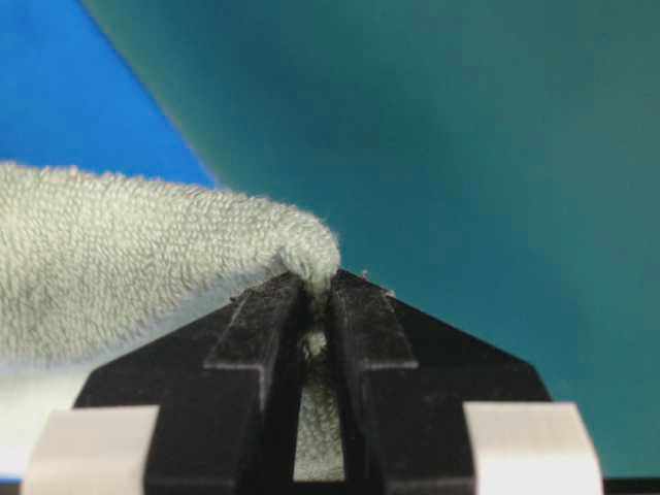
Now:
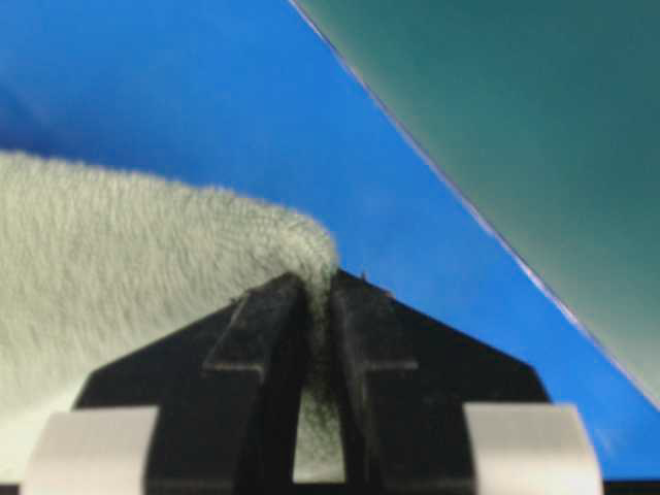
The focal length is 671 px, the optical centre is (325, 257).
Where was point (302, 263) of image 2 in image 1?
moved
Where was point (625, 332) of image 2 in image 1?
hidden
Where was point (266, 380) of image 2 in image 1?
on the gripper
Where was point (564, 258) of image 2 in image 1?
hidden
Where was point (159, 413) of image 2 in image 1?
on the gripper
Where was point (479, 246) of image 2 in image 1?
hidden
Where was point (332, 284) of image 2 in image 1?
on the gripper
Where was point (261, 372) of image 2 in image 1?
on the gripper
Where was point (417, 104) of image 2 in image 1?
hidden
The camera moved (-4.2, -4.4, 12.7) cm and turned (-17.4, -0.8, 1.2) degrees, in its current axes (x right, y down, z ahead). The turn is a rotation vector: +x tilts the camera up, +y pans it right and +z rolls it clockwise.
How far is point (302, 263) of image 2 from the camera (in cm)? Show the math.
Same point in image 1: it moved, so can't triangulate
Depth by eye ≈ 14.0 cm
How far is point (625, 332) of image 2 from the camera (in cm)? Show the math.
Same point in image 1: hidden, so can't triangulate
Depth by eye ≈ 38.8 cm
